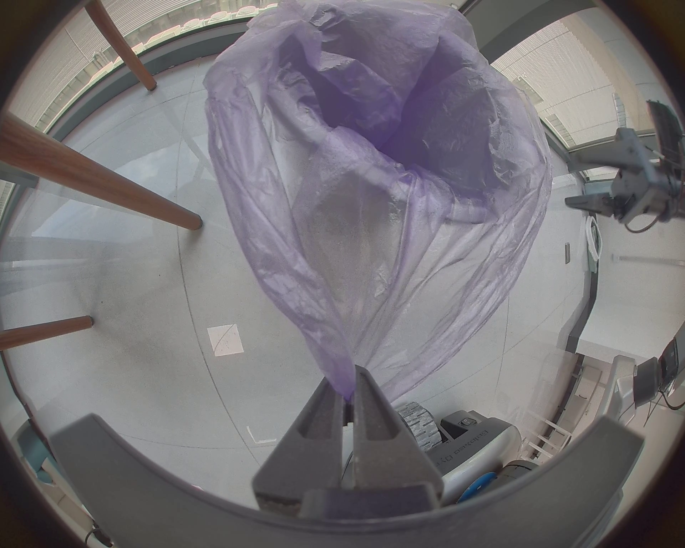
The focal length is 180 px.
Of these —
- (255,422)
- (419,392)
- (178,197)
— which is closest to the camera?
(178,197)

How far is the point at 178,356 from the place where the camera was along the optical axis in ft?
0.848

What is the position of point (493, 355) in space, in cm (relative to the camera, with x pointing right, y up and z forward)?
(47.3, -25.3, 45.6)

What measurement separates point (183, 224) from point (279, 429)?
42.6 cm

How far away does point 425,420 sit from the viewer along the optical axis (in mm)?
295

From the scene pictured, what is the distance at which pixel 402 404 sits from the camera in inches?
15.14

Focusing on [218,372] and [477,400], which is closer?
[218,372]

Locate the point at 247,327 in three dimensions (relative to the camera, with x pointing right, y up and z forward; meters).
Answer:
(-0.164, -0.089, 0.289)

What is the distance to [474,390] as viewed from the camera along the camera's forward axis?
0.451m

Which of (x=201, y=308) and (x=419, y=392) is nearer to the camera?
(x=201, y=308)

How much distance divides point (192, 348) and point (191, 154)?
35.3 cm

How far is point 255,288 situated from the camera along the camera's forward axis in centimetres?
29.0

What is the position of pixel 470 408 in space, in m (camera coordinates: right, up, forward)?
(0.421, -0.442, 0.457)

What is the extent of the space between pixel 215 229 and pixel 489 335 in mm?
703

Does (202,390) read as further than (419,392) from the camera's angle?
No

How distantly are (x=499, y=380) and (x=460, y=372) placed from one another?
27.0cm

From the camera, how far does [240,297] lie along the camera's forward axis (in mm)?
284

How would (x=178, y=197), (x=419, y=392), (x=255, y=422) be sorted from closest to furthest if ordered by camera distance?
(x=178, y=197), (x=255, y=422), (x=419, y=392)

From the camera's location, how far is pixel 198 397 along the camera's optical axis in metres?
0.271

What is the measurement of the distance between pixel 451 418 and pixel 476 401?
0.208 m

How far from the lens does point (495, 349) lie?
45.5 cm

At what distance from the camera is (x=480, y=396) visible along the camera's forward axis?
18.31 inches

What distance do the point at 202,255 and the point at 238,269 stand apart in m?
0.069
